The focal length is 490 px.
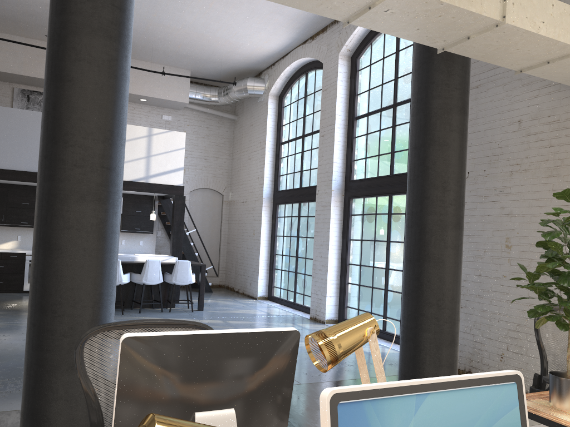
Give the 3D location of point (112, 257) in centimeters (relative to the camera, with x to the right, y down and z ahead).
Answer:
(-113, 24, 324)

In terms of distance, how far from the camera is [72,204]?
3.04 metres

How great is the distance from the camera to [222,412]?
1.29 m

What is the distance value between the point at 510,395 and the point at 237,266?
38.2ft

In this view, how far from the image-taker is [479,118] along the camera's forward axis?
18.8 feet

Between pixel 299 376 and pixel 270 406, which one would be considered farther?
pixel 299 376

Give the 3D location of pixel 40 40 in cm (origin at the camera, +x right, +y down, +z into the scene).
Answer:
(-528, -390, 1066)

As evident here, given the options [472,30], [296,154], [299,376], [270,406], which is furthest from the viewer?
[296,154]

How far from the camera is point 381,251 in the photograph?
776 centimetres

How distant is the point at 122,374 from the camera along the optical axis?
1.19m

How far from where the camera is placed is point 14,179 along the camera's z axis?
874cm

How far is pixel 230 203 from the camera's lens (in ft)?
43.7

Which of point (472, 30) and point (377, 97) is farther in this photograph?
point (377, 97)

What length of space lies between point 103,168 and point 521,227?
13.6 feet

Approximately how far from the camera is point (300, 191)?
10.2 metres

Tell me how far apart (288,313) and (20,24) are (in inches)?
308

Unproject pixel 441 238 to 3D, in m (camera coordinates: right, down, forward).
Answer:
(1.39, 0.15, 4.38)

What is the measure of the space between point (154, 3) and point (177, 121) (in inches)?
172

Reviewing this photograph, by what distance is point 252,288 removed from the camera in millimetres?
11524

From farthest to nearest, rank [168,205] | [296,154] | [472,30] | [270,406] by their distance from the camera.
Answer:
[168,205], [296,154], [472,30], [270,406]

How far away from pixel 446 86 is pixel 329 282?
4.77m

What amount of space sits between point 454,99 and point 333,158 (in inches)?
167

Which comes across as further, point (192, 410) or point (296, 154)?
point (296, 154)
